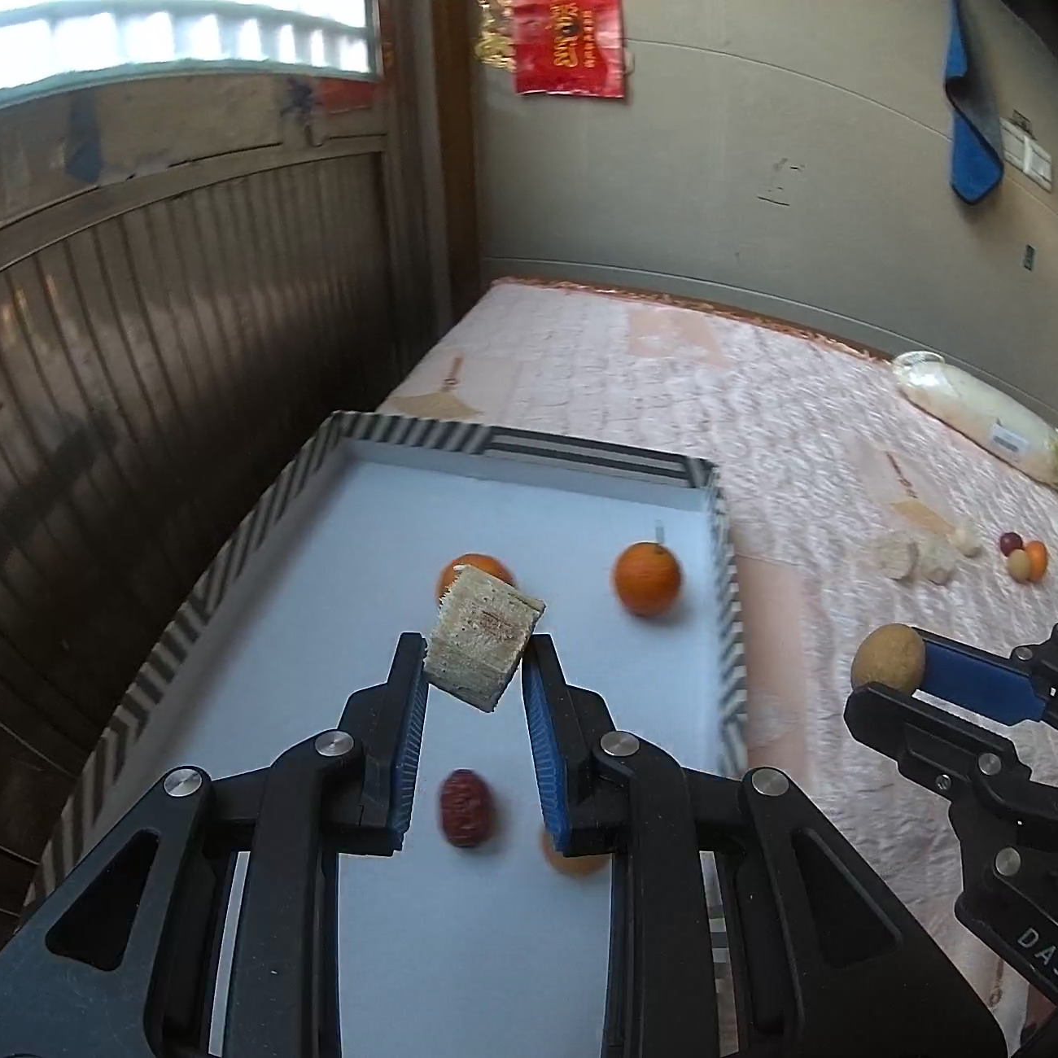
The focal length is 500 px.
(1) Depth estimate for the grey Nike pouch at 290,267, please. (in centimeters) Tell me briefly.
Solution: There isn't a grey Nike pouch in this view.
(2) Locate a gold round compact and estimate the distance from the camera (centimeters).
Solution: I don't see any gold round compact in this image.
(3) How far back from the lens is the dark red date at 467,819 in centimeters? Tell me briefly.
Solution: Maybe 14.7cm.
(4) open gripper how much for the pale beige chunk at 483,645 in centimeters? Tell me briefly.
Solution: It's about 2.0cm across.
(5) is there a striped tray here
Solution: Yes
